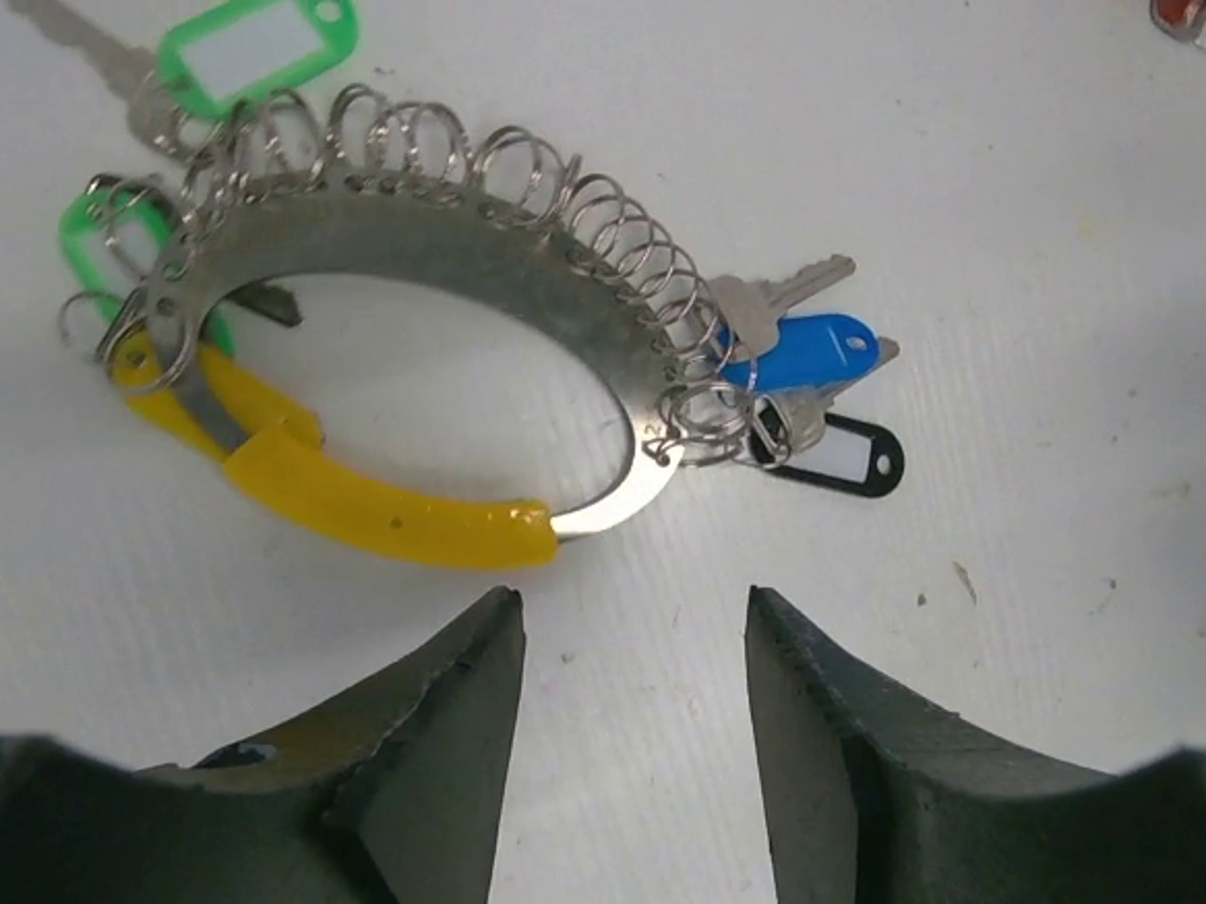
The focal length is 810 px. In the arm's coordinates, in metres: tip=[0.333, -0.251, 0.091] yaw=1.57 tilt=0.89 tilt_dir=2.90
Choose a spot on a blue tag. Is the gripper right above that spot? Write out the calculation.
Blue tag: at (824, 350)
Where the gripper would land: (568, 566)
Offset right in the picture ≈ 0.071 m
Offset up in the picture ≈ 0.060 m
Picture right, in the arm's axes = (cos(yaw), sin(yaw)) = (cos(1.57), sin(1.57)) = (0.001, 1.000)
Picture up, in the arm's axes = (-sin(yaw), cos(yaw)) = (-1.000, 0.001)
Move = offset right × picture right + offset up × picture up = 0.071 × (0.001, 1.000) + 0.060 × (-1.000, 0.001) = (-0.060, 0.071) m
New position = tip + move = (0.333, -0.251) + (-0.060, 0.071) = (0.273, -0.180) m
Length of the move = √((-0.060)² + 0.071²) = 0.093 m
Lined up (within 0.02 m)? 0.093 ≥ 0.02, so no
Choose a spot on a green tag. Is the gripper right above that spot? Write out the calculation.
Green tag: at (245, 50)
Where the gripper would land: (568, 566)
Offset right in the picture ≈ -0.079 m
Offset up in the picture ≈ 0.126 m
Picture right, in the arm's axes = (cos(yaw), sin(yaw)) = (cos(1.57), sin(1.57)) = (0.001, 1.000)
Picture up, in the arm's axes = (-sin(yaw), cos(yaw)) = (-1.000, 0.001)
Move = offset right × picture right + offset up × picture up = -0.079 × (0.001, 1.000) + 0.126 × (-1.000, 0.001) = (-0.126, -0.079) m
New position = tip + move = (0.333, -0.251) + (-0.126, -0.079) = (0.207, -0.330) m
Length of the move = √((-0.126)² + (-0.079)²) = 0.149 m
Lined up (within 0.02 m)? 0.149 ≥ 0.02, so no
